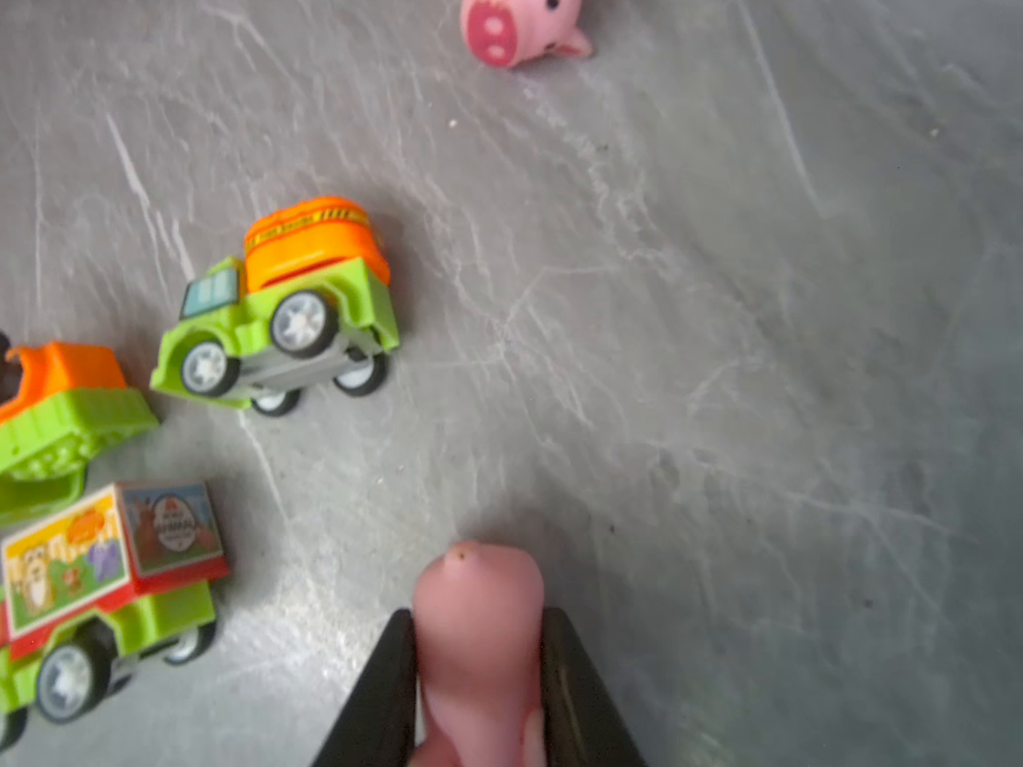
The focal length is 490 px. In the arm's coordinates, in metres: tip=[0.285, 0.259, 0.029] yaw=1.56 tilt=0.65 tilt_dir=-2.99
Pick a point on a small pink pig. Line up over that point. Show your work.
Small pink pig: at (477, 657)
Spot straight below the gripper: (482, 636)
Error right in the picture ~ 0.000 m
Error up in the picture ~ 0.001 m
Picture right, in the arm's axes = (cos(yaw), sin(yaw)) = (cos(1.56), sin(1.56)) = (0.011, 1.000)
Picture up, in the arm's axes = (-sin(yaw), cos(yaw)) = (-1.000, 0.011)
Move = error right * picture right + error up * picture up = 0.000 * (0.011, 1.000) + 0.001 * (-1.000, 0.011) = (-0.001, 0.000) m
New position = tip + move = (0.285, 0.259) + (-0.001, 0.000) = (0.284, 0.259) m
Length of the move = sqrt((-0.001)**2 + 0.000**2) = 0.001 m
Lined up to begin with (within 0.02 m)? 0.001 < 0.02, so yes
